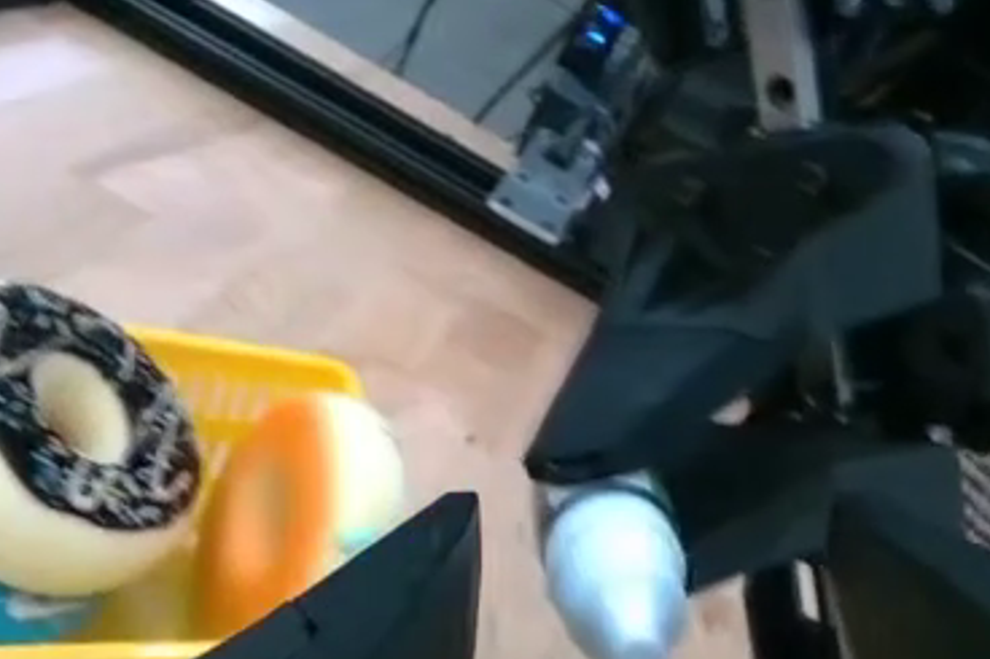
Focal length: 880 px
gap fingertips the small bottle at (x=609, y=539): 0.7 centimetres
